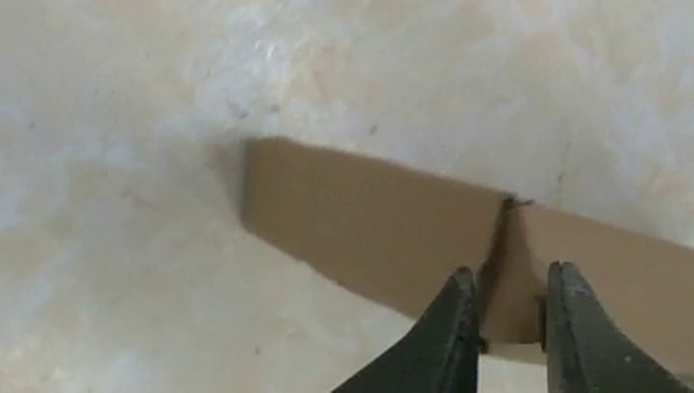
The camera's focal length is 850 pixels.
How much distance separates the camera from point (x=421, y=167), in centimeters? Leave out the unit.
30.0

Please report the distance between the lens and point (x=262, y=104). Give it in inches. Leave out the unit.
10.8

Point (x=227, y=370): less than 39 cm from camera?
yes

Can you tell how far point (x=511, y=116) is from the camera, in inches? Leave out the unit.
12.4

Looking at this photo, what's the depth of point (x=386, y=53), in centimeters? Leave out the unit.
29.1

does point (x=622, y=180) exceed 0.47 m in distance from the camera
no

